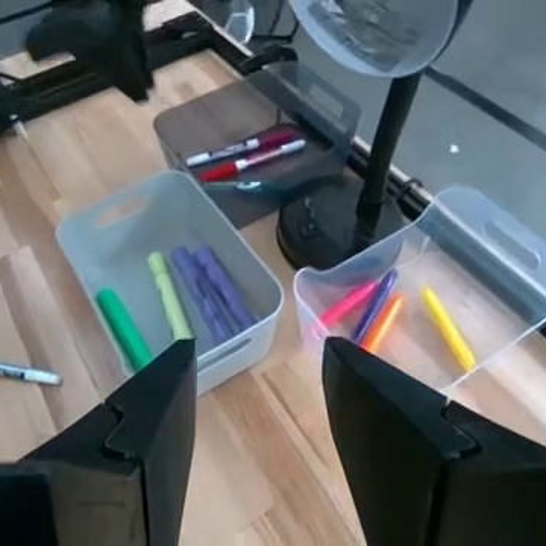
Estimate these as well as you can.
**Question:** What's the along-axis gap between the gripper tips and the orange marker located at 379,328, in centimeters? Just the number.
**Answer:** 29.9

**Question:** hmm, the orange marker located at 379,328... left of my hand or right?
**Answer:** right

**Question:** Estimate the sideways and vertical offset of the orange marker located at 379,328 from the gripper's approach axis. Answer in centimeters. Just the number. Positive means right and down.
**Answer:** 13.5, 14.5

